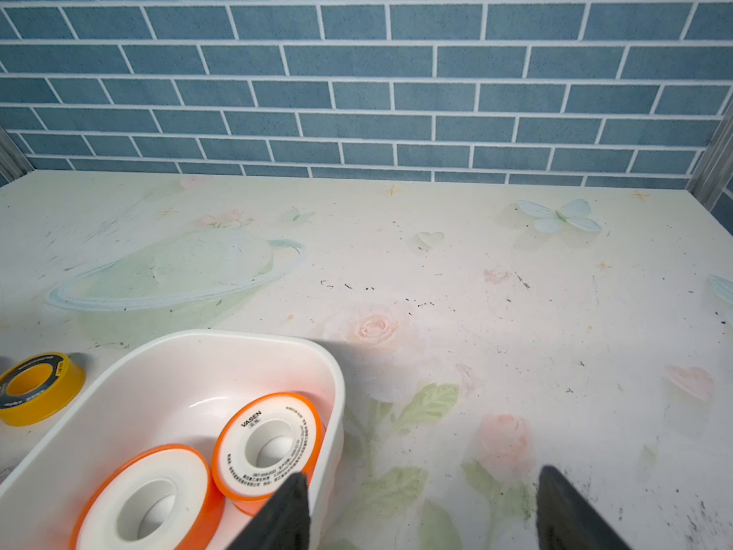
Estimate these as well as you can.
| side offset from the gripper to the white-faced orange spool at (273,436) | left by 105 millimeters |
| TCP lateral offset to the yellow spool at (36,388) | left by 308 millimeters |
| the yellow spool at (36,388) forward separation from the fingertips along the tool axis | 143 millimeters |
| axial distance tip to the white-faced orange spool at (273,436) | 111 millimeters |
